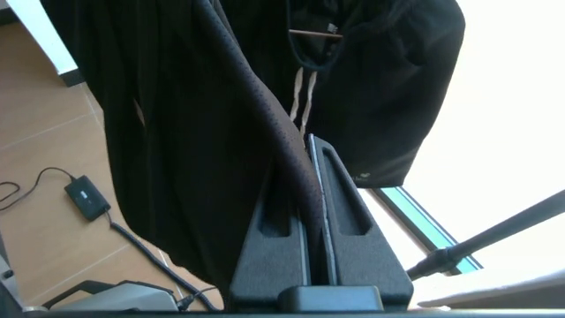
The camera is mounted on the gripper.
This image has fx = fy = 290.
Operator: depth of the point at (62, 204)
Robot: 1.316 metres
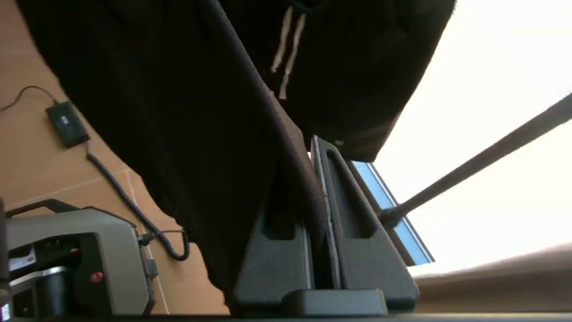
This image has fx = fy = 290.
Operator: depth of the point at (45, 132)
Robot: 1.287 metres
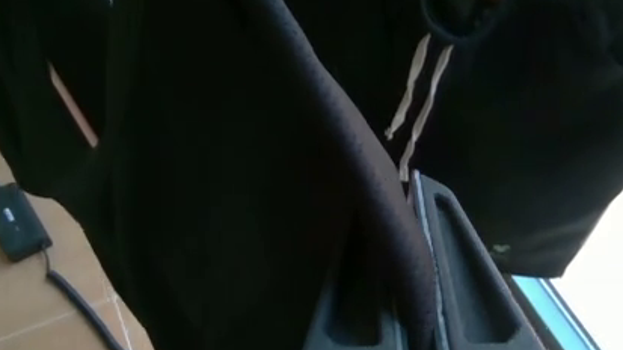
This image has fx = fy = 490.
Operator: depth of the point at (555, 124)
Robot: 0.504 metres
